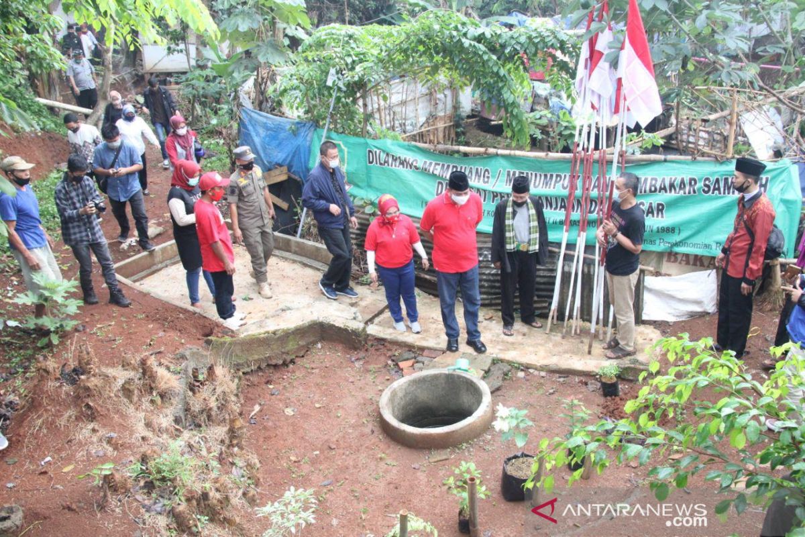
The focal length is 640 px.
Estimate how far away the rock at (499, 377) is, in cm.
637.9
